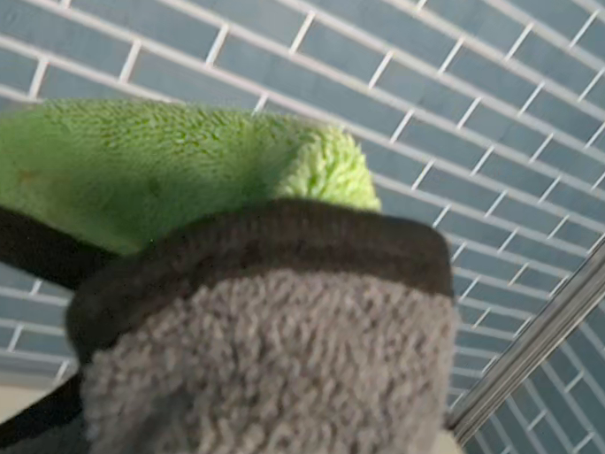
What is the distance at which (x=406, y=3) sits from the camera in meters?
0.518

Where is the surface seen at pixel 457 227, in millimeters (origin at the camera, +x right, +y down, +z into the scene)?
(188, -3, 740)

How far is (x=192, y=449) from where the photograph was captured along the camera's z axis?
0.185 ft

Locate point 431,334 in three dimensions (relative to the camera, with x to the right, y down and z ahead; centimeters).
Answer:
(1.4, 1.1, 6.7)

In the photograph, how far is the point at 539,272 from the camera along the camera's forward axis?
0.861 meters

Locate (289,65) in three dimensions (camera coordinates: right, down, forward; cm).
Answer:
(-1.3, -13.6, 52.2)

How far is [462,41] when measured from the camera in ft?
1.853

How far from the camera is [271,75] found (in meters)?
0.522

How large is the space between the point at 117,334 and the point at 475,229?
733 mm

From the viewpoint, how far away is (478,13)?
0.548 m

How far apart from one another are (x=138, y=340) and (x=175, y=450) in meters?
0.010

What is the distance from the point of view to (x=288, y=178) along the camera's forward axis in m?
0.073

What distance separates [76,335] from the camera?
64 millimetres

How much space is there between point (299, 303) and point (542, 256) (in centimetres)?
84.6

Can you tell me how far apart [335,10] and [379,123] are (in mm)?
135

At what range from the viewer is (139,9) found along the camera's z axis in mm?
441
